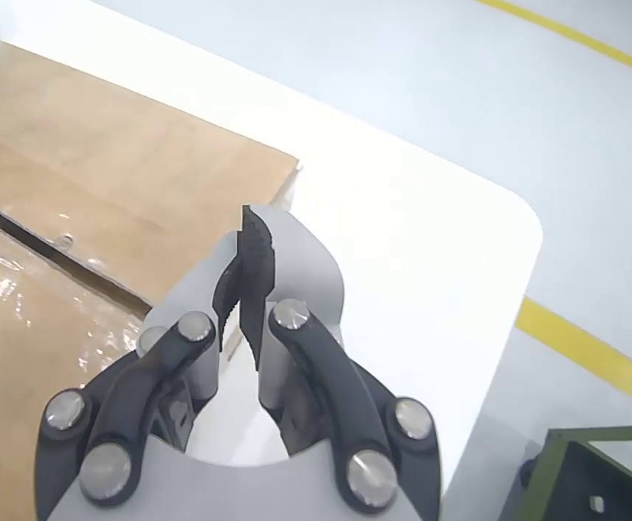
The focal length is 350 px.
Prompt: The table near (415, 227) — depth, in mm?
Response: 393 millimetres, roughly.

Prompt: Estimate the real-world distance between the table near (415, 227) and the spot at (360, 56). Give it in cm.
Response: 132.4 centimetres or so.

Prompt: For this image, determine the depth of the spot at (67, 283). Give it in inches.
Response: Close to 6.0 inches.

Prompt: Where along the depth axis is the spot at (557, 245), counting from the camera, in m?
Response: Roughly 1.194 metres from the viewpoint.

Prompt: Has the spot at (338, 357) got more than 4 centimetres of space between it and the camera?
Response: yes

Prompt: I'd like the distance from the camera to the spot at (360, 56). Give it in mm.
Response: It's about 1445 millimetres away.

